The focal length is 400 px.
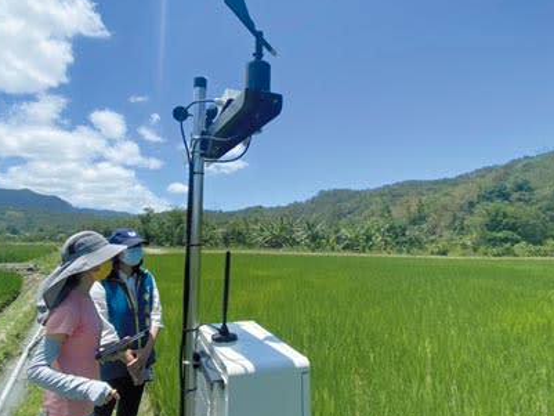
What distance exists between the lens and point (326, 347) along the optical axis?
4512 mm

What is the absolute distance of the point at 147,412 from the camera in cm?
414

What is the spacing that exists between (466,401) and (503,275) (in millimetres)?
13635

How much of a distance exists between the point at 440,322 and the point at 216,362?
17.2 ft

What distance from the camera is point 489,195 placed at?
8055 cm

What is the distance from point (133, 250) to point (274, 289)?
803 cm

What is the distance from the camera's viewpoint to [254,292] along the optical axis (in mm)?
9850

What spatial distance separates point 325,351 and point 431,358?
1.08m

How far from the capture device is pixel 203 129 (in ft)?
6.51

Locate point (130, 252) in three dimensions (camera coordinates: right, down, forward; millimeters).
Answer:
(-905, 265, 2431)

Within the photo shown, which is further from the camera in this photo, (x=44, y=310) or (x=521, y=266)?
(x=521, y=266)

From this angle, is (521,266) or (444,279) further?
(521,266)

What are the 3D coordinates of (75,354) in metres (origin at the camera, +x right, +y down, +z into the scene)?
(-0.89, 0.64, 1.76)

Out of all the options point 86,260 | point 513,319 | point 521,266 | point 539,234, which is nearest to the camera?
point 86,260

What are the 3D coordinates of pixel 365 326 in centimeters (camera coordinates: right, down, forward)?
(123, 166, 585)

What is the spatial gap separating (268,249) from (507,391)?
150 feet

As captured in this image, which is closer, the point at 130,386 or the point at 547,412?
the point at 130,386

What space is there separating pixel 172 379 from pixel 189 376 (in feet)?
5.52

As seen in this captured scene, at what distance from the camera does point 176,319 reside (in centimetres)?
647

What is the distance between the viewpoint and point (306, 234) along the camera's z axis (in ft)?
178

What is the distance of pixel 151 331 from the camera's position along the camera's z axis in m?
2.48

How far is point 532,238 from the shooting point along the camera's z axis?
50.2m

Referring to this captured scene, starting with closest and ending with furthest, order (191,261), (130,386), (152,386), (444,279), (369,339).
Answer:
1. (191,261)
2. (130,386)
3. (152,386)
4. (369,339)
5. (444,279)
